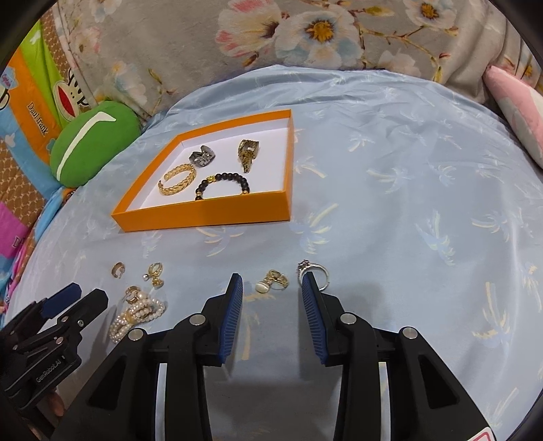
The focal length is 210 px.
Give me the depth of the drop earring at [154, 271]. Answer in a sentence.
It's 16.5cm away.

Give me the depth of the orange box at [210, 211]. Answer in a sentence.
It's 17.4cm away.

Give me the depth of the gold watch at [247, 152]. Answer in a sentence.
It's 25.0cm away.

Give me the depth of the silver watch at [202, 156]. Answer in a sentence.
It's 26.9cm away.

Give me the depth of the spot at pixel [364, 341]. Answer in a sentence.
It's 6.2cm away.

